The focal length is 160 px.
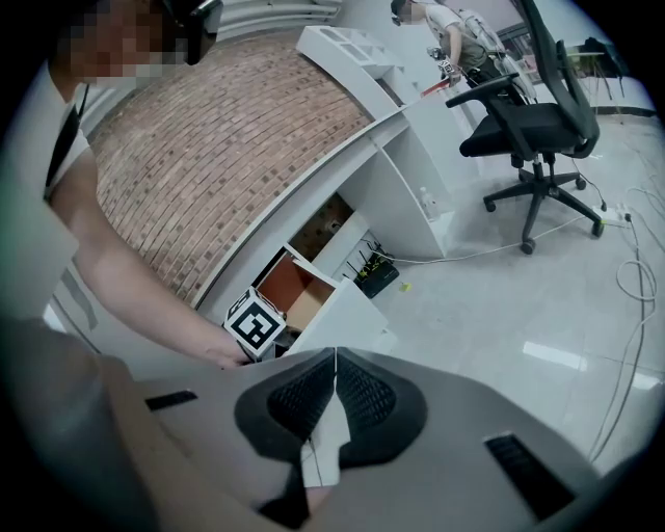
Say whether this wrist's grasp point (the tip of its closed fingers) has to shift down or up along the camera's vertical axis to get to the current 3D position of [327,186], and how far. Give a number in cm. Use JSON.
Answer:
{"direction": "up", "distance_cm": 30.6}

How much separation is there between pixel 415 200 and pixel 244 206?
0.897 meters

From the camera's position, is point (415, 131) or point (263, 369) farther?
point (415, 131)

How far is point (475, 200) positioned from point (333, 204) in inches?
39.75

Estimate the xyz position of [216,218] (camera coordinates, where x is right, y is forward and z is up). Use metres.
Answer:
(-0.672, 0.739, 0.278)

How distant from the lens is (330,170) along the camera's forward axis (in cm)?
44.8

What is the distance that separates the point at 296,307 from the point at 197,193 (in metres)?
0.874

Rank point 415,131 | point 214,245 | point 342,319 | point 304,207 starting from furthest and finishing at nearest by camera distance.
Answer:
point 214,245, point 415,131, point 304,207, point 342,319

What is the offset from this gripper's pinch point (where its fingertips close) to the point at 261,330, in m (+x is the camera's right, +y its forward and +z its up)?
(-0.099, 0.095, -0.036)

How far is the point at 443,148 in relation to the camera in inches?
36.49

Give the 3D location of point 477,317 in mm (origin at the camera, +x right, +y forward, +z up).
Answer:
(558, 482, -195)

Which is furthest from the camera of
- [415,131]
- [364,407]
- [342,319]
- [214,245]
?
[214,245]

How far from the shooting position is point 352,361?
0.082 metres

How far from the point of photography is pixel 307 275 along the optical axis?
0.491 metres

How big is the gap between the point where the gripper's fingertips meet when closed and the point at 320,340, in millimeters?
102

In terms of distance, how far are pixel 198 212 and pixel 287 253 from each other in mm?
732

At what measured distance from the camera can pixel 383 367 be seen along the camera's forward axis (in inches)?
2.82

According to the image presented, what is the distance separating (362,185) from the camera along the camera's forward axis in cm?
75.2

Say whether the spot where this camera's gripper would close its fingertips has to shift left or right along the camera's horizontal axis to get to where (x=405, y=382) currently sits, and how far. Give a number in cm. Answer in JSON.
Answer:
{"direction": "right", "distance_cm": 3.7}

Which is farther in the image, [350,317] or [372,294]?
[372,294]

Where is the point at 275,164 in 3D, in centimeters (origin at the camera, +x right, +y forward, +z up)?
(-38.0, 85.1, 65.2)

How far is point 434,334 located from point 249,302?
2.265 feet

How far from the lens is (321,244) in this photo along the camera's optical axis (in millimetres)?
1023

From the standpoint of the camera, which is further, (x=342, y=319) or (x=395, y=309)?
(x=395, y=309)

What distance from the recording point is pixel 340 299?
0.663 ft

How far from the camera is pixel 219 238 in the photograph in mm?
759

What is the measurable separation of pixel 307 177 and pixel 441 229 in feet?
2.651
